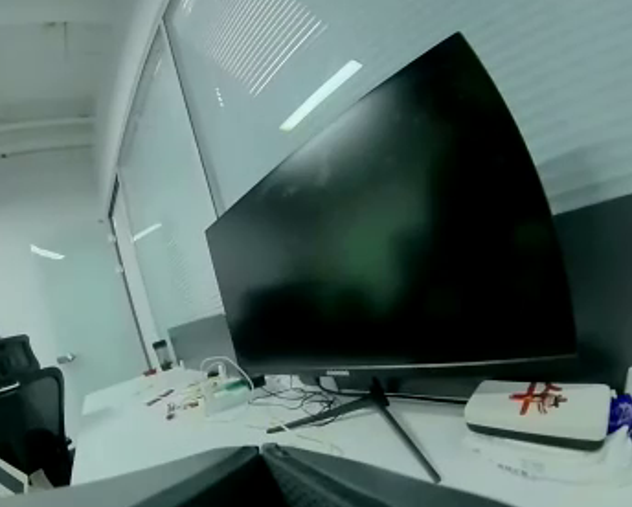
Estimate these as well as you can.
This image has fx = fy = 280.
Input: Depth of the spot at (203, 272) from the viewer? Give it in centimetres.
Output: 105.4
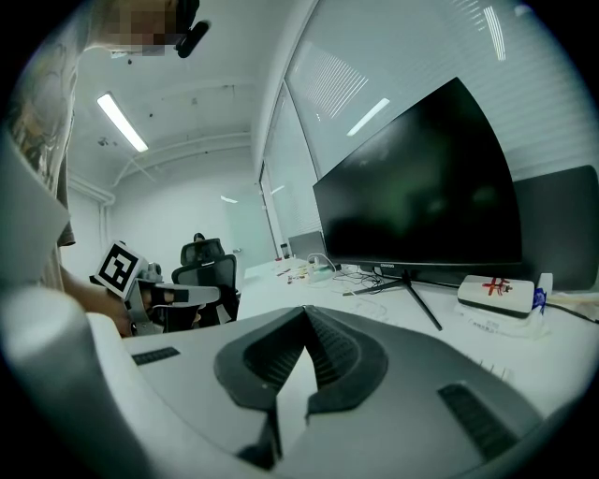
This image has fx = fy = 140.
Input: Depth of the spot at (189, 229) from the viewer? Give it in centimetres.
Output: 265.9
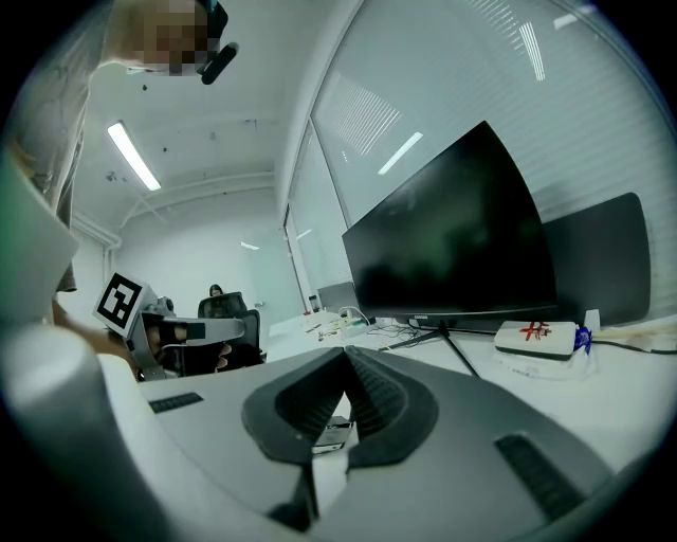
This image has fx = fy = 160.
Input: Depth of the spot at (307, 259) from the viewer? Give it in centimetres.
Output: 193.5
